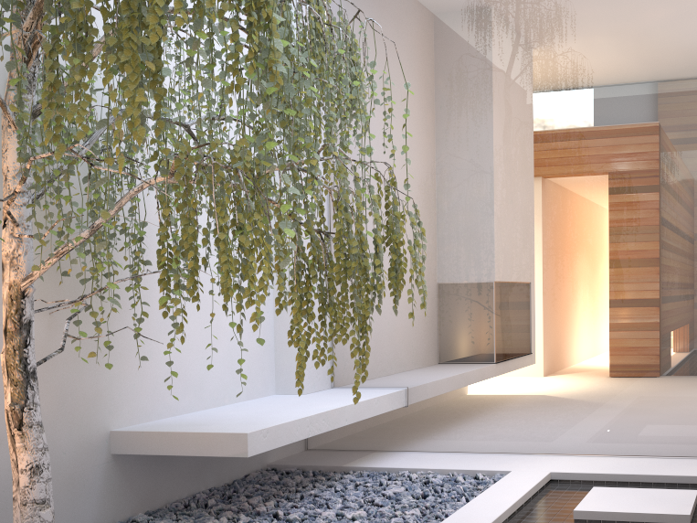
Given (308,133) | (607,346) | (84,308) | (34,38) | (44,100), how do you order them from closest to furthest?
(44,100) < (308,133) < (34,38) < (84,308) < (607,346)

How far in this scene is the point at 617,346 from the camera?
13.3 feet

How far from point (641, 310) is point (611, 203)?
0.62 meters

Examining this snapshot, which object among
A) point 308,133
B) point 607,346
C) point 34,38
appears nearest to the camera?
point 308,133

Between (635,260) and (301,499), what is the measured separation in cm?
210

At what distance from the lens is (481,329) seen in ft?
14.6

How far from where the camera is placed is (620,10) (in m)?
4.12

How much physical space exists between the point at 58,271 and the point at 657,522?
2661 mm

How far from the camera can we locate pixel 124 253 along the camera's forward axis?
390cm

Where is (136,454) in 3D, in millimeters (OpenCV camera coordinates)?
(-907, 886, 3880)

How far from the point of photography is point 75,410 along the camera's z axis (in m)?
3.63

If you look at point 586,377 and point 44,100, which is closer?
point 44,100

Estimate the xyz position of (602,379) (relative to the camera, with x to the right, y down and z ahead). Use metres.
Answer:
(1.38, 0.65, 4.08)

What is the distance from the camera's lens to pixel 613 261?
408cm

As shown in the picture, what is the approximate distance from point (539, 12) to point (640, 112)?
0.83 m

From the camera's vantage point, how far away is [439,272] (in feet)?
15.1

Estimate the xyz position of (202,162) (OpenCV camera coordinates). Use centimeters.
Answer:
(-37, -26, 228)

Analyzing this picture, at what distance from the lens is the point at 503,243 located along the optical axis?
14.4 feet

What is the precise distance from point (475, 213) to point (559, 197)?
510mm

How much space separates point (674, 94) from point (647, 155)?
35 centimetres

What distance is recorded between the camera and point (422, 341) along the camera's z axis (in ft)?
15.2

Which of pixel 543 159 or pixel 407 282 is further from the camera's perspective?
pixel 407 282

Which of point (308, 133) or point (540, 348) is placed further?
point (540, 348)
